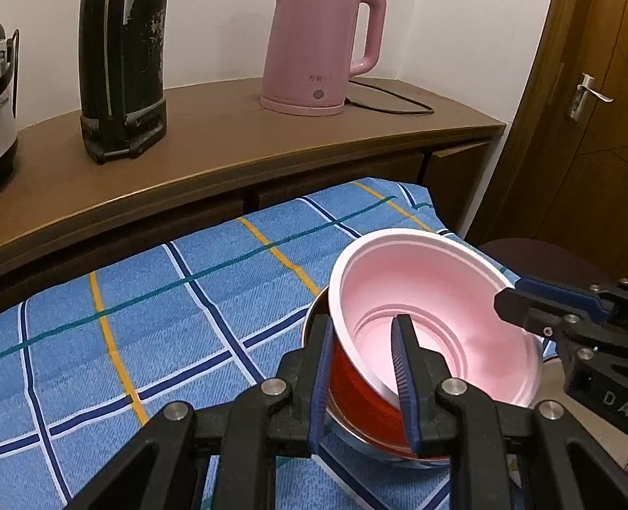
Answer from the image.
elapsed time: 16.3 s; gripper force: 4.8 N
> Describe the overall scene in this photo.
A robot gripper is positioned over a table covered with a blue striped cloth, next to a pink bowl tilted inside another bowl. Behind it, a brown counter holds a pink kettle and a tall dark object. A wooden door is visible on the right.
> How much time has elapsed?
16.3 s
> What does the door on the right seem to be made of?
Brown wood
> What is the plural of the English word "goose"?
Geese
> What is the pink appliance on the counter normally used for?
It is normally used for boiling water.
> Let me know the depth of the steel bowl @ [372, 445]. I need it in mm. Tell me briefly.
I'd estimate 122 millimeters.
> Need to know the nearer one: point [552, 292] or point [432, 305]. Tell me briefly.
Point [552, 292] is nearer the lens.
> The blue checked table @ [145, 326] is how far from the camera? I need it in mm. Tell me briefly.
About 209 millimeters from the camera.
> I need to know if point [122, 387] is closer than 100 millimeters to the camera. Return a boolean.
false
